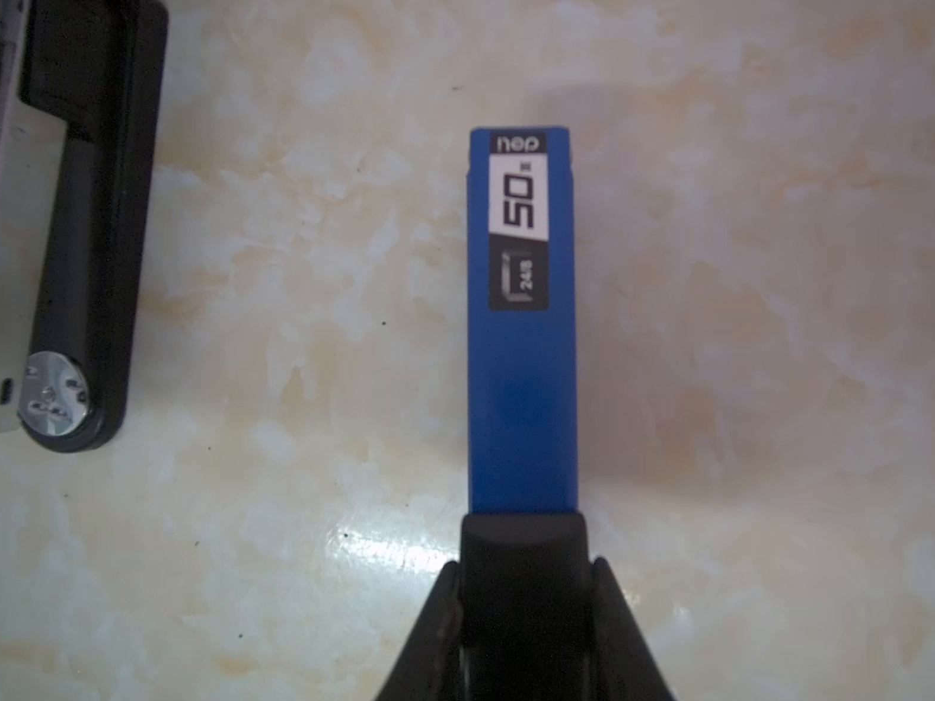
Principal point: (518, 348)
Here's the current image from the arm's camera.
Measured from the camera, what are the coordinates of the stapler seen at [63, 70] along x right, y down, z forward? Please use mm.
(-137, -80, 119)
